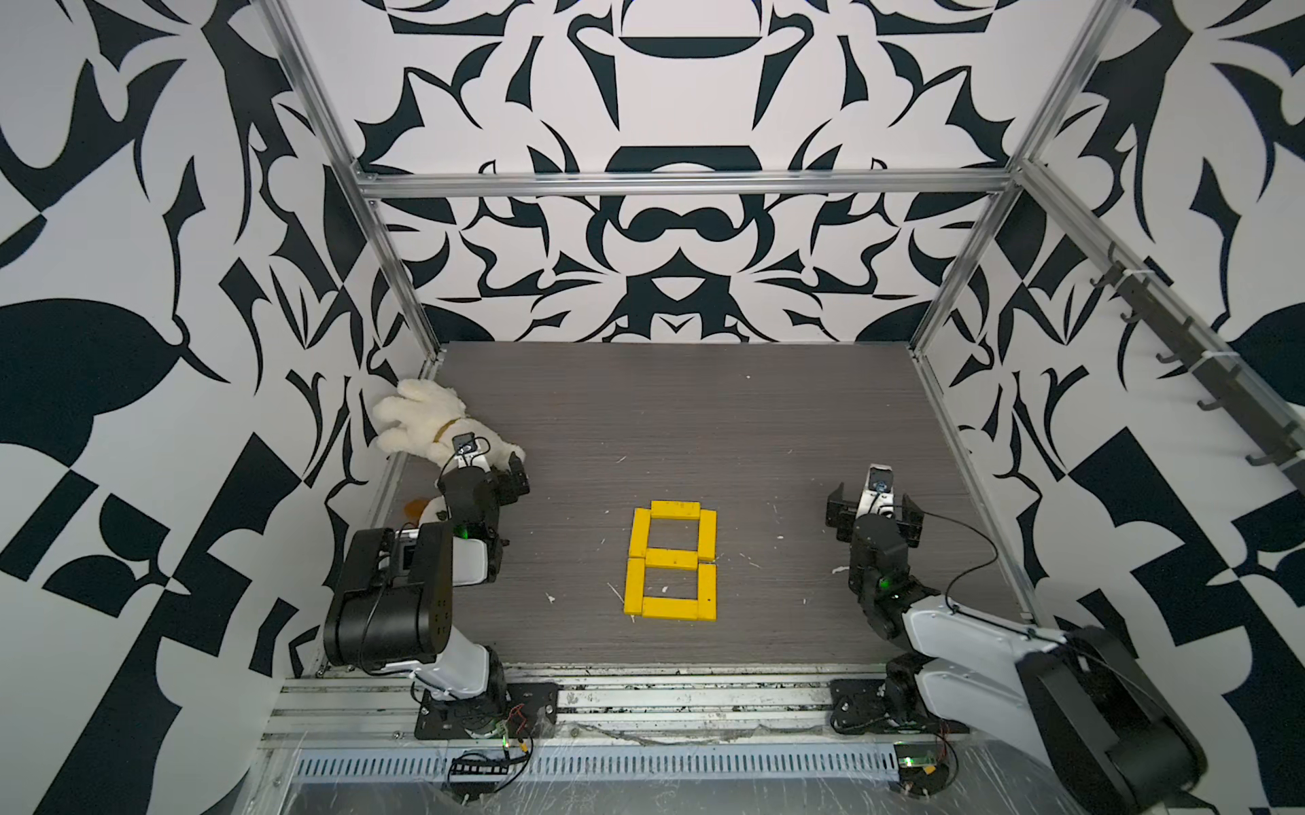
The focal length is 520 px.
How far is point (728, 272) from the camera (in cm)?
112.5
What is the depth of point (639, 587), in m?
0.866
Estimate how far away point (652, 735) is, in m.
0.746
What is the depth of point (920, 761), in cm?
72.3
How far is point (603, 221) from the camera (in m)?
1.033
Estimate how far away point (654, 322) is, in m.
1.228
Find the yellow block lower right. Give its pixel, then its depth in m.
(707, 576), 0.877 m
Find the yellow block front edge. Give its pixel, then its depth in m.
(656, 608), 0.845 m
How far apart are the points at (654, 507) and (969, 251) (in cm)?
82.2
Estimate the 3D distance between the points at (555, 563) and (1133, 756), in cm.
74.2
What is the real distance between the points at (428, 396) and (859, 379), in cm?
94.5
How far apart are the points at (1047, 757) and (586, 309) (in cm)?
103.4
